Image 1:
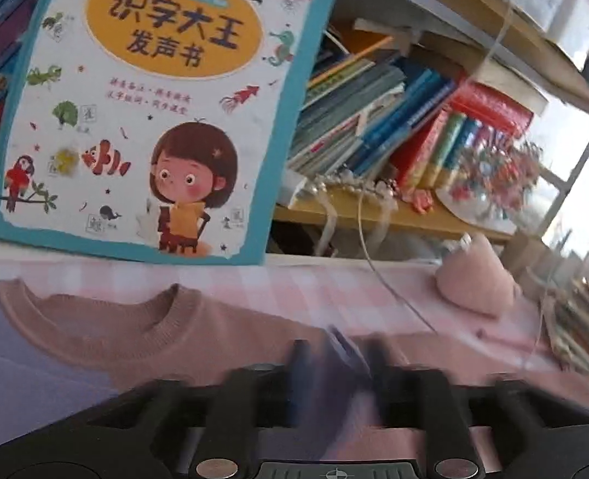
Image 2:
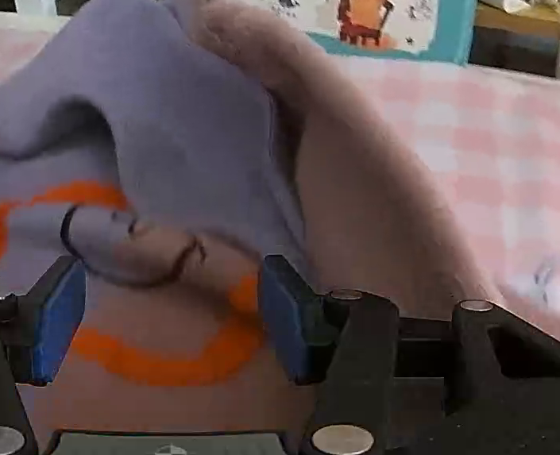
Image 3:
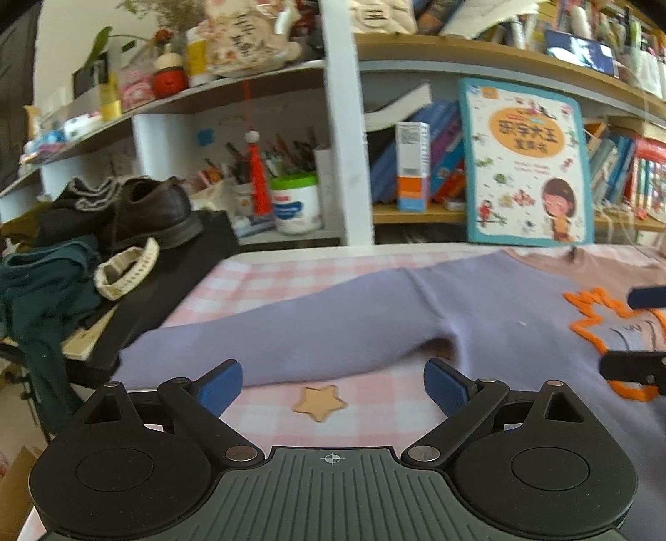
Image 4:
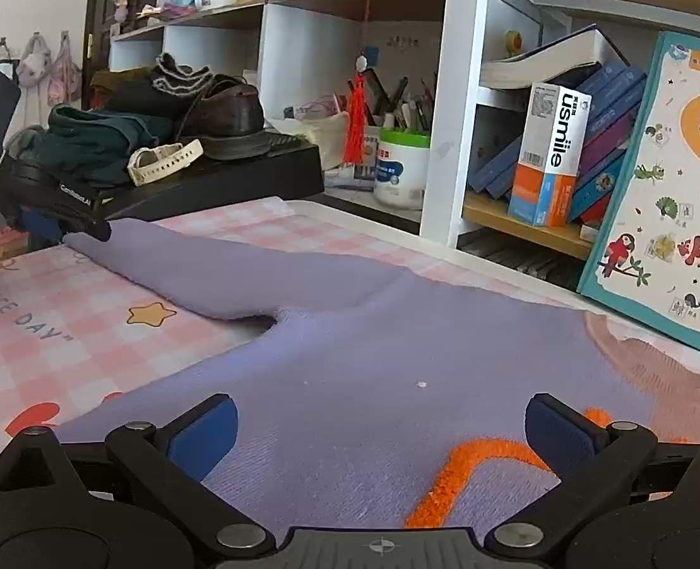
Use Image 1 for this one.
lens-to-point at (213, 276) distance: 32 centimeters
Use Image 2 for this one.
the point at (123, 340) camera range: 21 centimeters
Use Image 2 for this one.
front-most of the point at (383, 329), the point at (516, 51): the point at (383, 329)
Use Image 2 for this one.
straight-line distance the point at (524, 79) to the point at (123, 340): 34 centimeters
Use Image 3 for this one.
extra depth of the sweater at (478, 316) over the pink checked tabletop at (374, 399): 5 centimeters
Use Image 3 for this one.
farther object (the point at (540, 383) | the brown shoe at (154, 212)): the brown shoe at (154, 212)
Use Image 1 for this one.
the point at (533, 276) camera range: 54 centimeters
